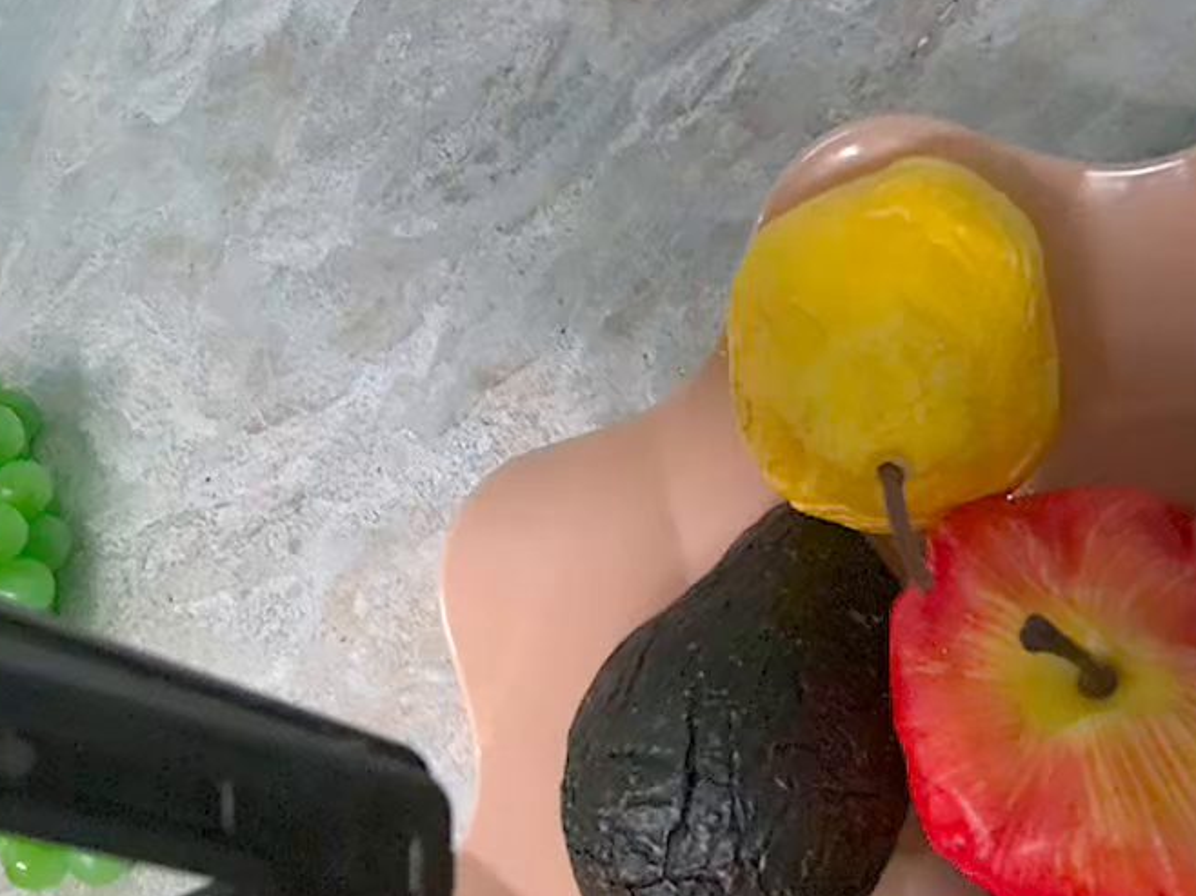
3 cm: is the wrinkled lemon near x=887, y=322 wider than that? Reply YES or NO.
Answer:
YES
